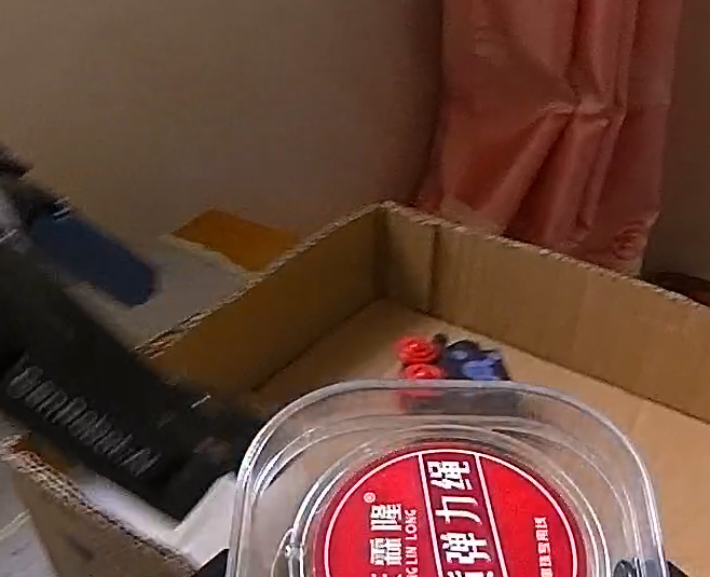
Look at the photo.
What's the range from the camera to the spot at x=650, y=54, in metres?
The depth is 0.753 m.
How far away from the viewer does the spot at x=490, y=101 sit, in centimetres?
It's about 80.2 cm away.
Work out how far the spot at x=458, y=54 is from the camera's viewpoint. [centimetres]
It's 79.6 cm away.
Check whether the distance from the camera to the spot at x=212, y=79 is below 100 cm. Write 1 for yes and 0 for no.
1
